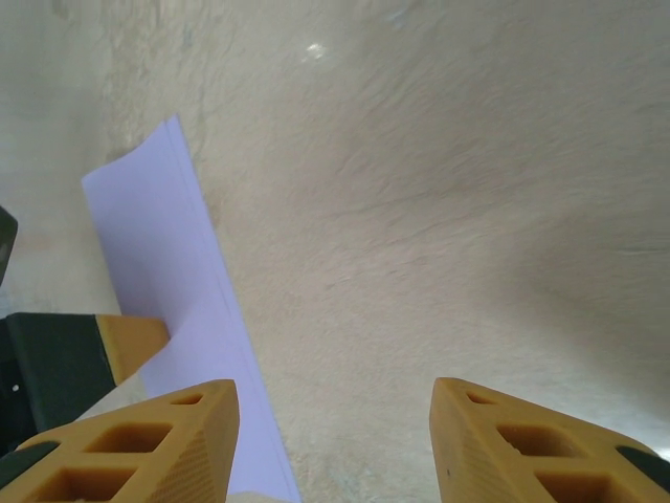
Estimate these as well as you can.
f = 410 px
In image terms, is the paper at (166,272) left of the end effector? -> Yes
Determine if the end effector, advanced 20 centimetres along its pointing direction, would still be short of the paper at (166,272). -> No
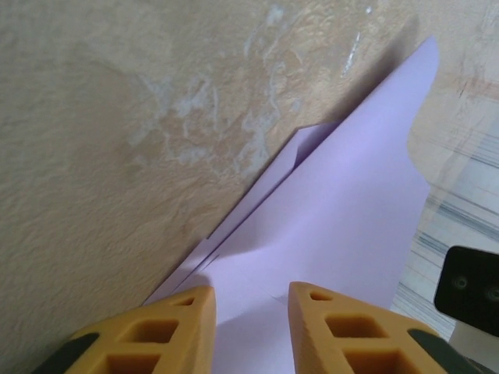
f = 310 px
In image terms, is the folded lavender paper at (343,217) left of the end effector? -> No
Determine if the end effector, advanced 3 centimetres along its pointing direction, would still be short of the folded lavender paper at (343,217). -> Yes
